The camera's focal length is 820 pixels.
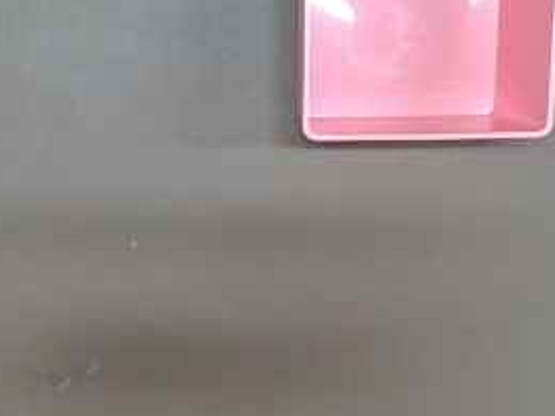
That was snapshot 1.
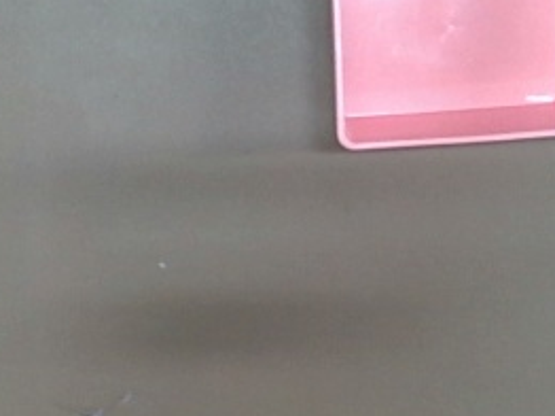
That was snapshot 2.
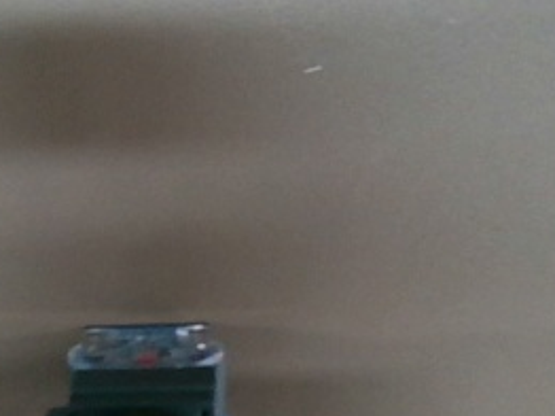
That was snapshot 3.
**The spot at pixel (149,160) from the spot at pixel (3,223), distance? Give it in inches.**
1.6 inches

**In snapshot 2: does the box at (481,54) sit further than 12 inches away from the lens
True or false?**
true

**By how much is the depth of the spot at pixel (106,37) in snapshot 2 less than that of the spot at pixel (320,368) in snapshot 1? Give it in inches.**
3.8 inches

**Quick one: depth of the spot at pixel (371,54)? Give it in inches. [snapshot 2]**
19.1 inches

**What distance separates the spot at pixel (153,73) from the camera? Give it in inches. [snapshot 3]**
7.6 inches

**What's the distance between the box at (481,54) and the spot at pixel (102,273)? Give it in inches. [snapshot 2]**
10.2 inches

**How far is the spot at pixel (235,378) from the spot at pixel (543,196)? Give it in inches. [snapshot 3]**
3.5 inches

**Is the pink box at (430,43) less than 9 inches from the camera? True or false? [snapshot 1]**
false

